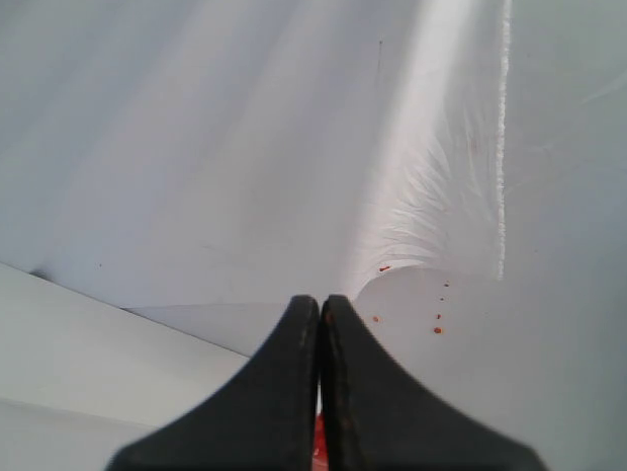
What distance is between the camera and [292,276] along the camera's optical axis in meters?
0.70

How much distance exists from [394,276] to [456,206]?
0.13 m

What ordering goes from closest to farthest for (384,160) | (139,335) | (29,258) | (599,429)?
(384,160) → (599,429) → (139,335) → (29,258)

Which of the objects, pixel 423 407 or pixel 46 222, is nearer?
pixel 423 407

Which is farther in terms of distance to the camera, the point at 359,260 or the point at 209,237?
the point at 209,237

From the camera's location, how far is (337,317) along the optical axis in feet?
0.34

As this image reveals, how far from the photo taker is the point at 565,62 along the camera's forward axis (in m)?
0.52

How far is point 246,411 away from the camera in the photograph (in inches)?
2.71

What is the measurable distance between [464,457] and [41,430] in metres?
0.61

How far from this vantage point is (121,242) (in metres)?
0.78

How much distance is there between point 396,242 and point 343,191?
0.298 ft

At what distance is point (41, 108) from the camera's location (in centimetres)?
74.8

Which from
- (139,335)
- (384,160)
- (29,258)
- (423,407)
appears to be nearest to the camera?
(423,407)

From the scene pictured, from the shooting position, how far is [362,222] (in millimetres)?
581

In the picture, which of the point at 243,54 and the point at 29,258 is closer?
the point at 243,54

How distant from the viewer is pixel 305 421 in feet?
0.22

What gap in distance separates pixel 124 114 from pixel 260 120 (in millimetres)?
214

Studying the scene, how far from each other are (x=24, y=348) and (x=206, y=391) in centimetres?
24.9

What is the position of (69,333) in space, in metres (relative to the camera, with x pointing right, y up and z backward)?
(-0.352, -0.141, -0.730)

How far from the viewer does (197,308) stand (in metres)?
0.78

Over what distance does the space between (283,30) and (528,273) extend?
16.14 inches

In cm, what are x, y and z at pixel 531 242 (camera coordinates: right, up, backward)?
(25.5, -0.8, -58.8)

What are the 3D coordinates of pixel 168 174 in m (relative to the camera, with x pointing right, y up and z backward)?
(-0.209, 0.087, -0.715)
